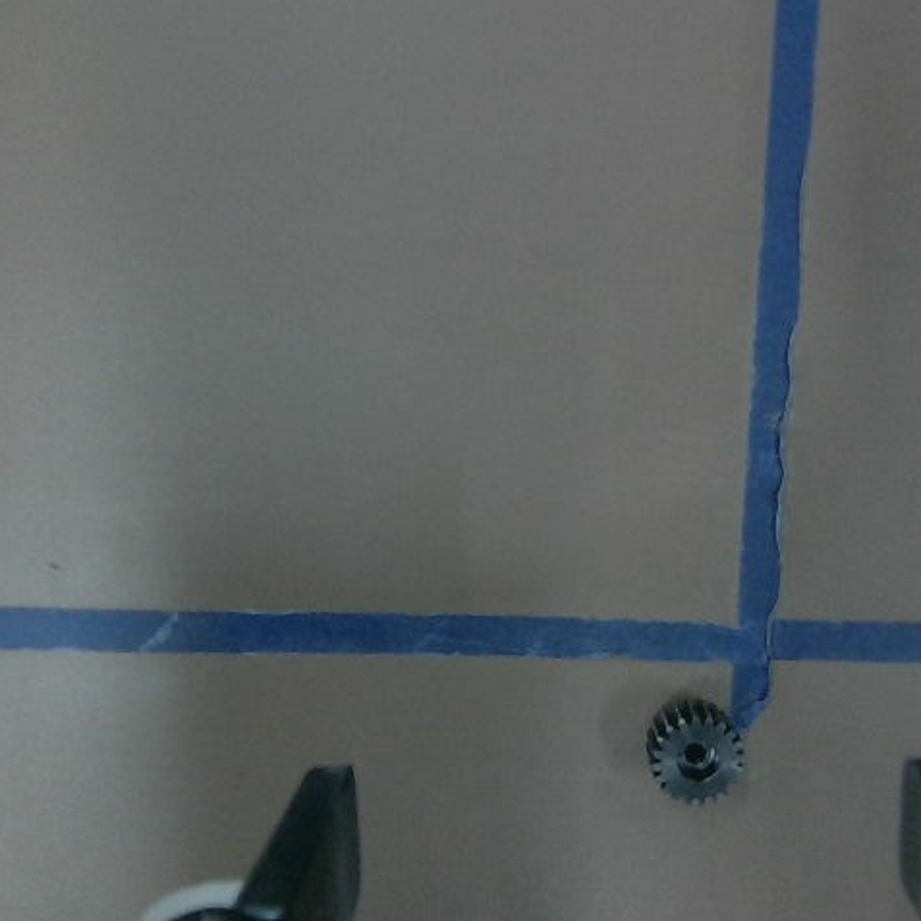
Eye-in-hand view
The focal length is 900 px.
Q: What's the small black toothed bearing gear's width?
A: 2.2 centimeters
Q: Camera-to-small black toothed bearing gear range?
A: 21.1 centimeters
